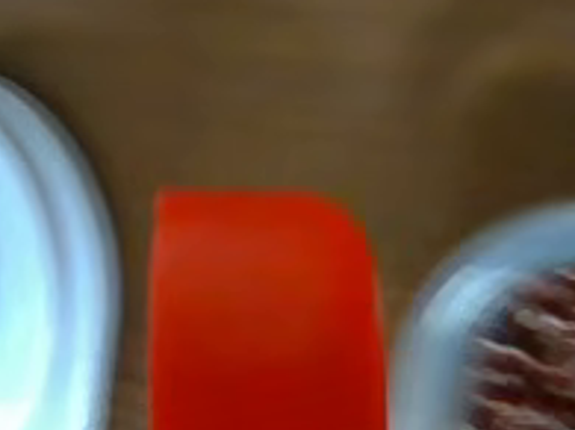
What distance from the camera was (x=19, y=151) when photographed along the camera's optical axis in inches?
12.46

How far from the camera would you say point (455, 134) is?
0.942 ft

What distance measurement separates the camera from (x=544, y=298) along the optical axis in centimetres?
21.6

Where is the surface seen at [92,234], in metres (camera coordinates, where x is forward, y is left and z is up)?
(0.323, 0.067, -0.007)

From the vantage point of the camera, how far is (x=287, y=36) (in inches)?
12.15

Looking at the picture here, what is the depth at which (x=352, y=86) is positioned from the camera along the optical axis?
0.300m

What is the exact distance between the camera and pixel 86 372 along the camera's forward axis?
326mm

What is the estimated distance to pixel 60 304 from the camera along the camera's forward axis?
314mm

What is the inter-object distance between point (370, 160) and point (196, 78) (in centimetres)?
6.7

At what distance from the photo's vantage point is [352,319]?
0.099 meters

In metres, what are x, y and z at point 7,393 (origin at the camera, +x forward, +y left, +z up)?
(0.320, 0.098, -0.062)

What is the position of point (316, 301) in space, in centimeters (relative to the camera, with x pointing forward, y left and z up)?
(9.9, -0.3, -0.9)

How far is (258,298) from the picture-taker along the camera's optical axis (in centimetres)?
9.8

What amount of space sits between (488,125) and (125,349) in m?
0.149
